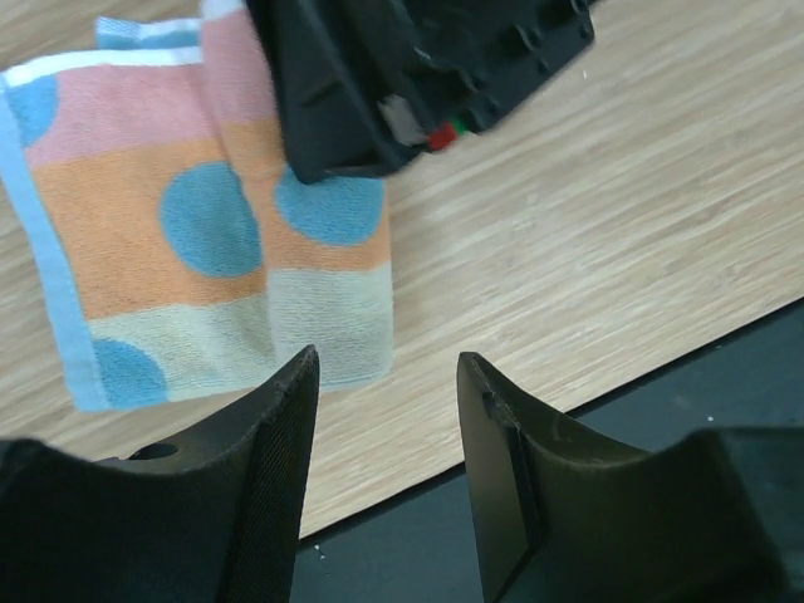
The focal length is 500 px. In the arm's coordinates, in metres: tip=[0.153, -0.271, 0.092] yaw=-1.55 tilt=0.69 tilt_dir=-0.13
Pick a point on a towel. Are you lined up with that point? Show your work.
Towel: pixel (191, 263)
Where the gripper would land if it went straight down: (376, 320)
Gap right in the picture ≈ -0.076 m
Gap up in the picture ≈ 0.024 m
Picture right, in the arm's axes = (cos(yaw), sin(yaw)) = (cos(-1.55), sin(-1.55)) = (0.021, -1.000)
Picture up, in the arm's axes = (-sin(yaw), cos(yaw)) = (1.000, 0.021)
Move = gap right × picture right + gap up × picture up = -0.076 × (0.021, -1.000) + 0.024 × (1.000, 0.021) = (0.022, 0.077) m
Target = tip + move = (0.153, -0.271) + (0.022, 0.077) = (0.175, -0.194) m
Distance to move = √(0.022² + 0.077²) = 0.080 m
Lined up (within 0.02 m)? 0.080 ≥ 0.02, so no
